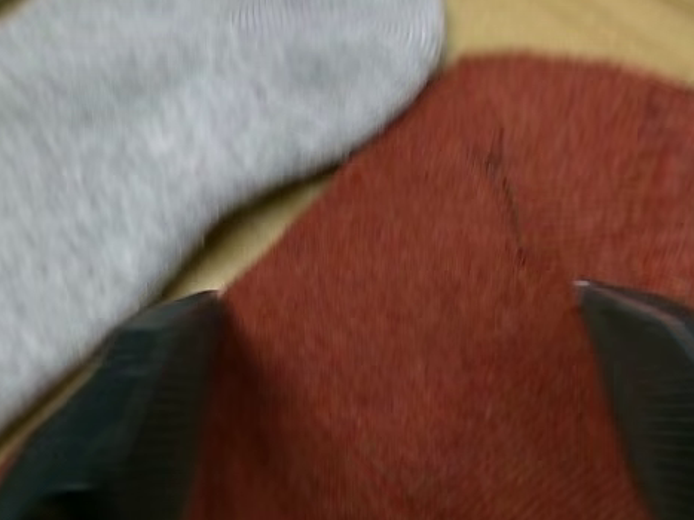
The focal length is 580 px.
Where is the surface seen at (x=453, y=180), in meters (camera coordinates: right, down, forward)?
(0.023, -0.017, 0.122)

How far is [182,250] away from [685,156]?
110 millimetres

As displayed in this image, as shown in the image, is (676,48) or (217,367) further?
(676,48)

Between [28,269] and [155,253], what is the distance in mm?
23

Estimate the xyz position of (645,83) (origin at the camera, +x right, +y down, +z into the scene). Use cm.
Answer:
(7.2, -4.2, 13.6)

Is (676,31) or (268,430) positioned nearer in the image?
(268,430)

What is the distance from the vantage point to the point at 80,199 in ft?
0.365

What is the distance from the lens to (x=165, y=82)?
12.6 cm

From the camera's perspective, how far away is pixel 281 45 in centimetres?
13.4

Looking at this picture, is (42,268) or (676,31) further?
(676,31)

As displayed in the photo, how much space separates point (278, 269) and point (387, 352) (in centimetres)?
2.6

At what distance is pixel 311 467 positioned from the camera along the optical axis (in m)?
0.099

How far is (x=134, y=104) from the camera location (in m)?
0.123

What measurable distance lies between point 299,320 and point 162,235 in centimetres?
3.0

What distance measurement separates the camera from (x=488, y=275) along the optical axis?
11.3cm

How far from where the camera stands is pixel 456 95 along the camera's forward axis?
0.438ft

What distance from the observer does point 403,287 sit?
0.369ft

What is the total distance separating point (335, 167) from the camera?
125mm

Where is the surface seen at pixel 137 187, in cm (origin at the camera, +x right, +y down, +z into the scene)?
(-4.1, -1.4, 11.3)

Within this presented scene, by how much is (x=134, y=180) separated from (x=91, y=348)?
0.033m
